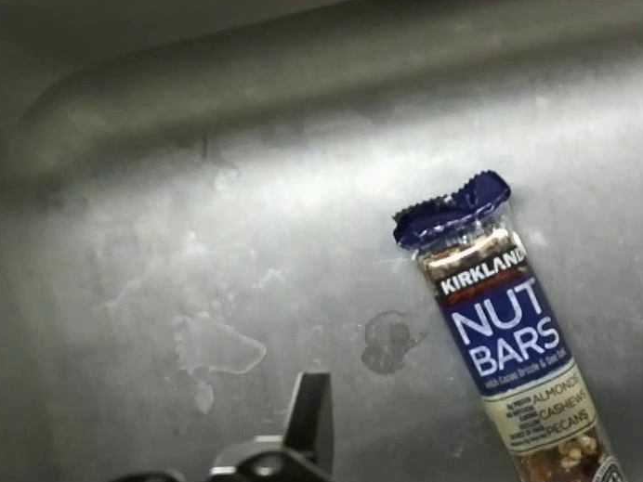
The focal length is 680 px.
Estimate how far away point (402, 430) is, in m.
0.26
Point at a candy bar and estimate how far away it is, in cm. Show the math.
Location: (515, 344)
Edges: (479, 395), (571, 353)
Size in the image = sqrt((571 - 479)^2 + (395 - 353)^2) = 101 px
Real size ≈ 3.5 cm
Depth = focal length * real size / size in the image = 680 * 3.5 / 101 = 23.6 cm
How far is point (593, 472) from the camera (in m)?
0.24
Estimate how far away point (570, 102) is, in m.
0.24
